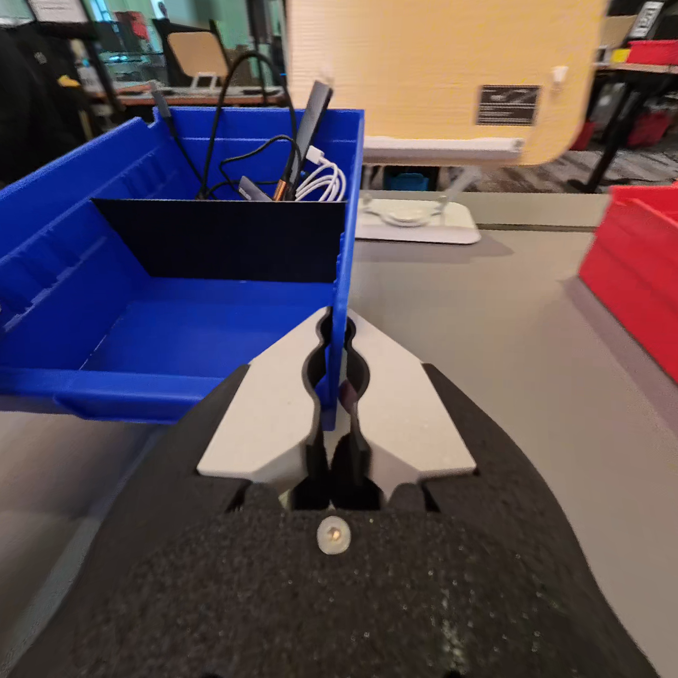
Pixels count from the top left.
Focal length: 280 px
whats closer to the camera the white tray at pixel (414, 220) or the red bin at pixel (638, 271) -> The red bin
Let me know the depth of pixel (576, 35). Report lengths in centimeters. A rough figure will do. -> 31 cm
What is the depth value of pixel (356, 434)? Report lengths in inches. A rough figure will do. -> 3 in
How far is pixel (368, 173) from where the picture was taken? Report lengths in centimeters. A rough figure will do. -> 173 cm
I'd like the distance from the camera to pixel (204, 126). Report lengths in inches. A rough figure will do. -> 12 in
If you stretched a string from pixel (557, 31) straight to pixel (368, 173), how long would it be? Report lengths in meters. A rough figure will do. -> 1.57 m
